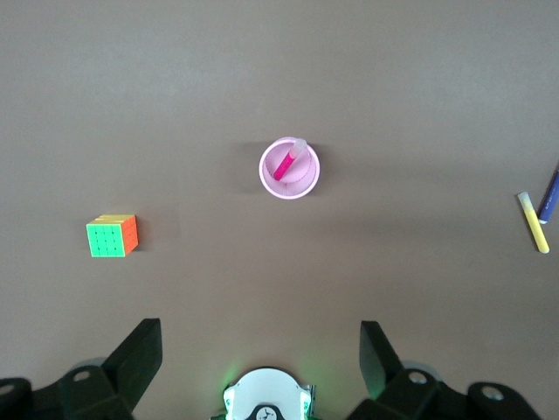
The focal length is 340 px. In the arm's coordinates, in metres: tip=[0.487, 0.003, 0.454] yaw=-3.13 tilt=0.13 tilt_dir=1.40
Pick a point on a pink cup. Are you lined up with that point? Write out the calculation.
Pink cup: pixel (290, 187)
Where the gripper would land: (282, 194)
Gap right in the image ≈ 0.014 m
Gap up in the image ≈ 0.018 m
Image right, in the arm's axes = (cos(yaw), sin(yaw)) = (cos(-3.13), sin(-3.13)) = (-1.000, -0.012)
Image up, in the arm's axes = (-sin(yaw), cos(yaw)) = (0.012, -1.000)
Move = gap right × image right + gap up × image up = 0.014 × (-1.000, -0.012) + 0.018 × (0.012, -1.000) = (-0.014, -0.018) m
Goal = tip + move = (0.487, 0.003) + (-0.014, -0.018) = (0.473, -0.015) m
Distance to move = √((-0.014)² + (-0.018)²) = 0.023 m
Lined up (within 0.02 m)? 0.023 ≥ 0.02, so no
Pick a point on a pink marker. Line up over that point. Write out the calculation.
Pink marker: pixel (300, 144)
Where the gripper would land: (282, 194)
Gap right in the image ≈ 0.029 m
Gap up in the image ≈ 0.089 m
Image right, in the arm's axes = (cos(yaw), sin(yaw)) = (cos(-3.13), sin(-3.13)) = (-1.000, -0.012)
Image up, in the arm's axes = (-sin(yaw), cos(yaw)) = (0.012, -1.000)
Move = gap right × image right + gap up × image up = 0.029 × (-1.000, -0.012) + 0.089 × (0.012, -1.000) = (-0.028, -0.089) m
Goal = tip + move = (0.487, 0.003) + (-0.028, -0.089) = (0.459, -0.086) m
Distance to move = √((-0.028)² + (-0.089)²) = 0.093 m
Already lined up (within 0.02 m)? 0.093 ≥ 0.02, so no
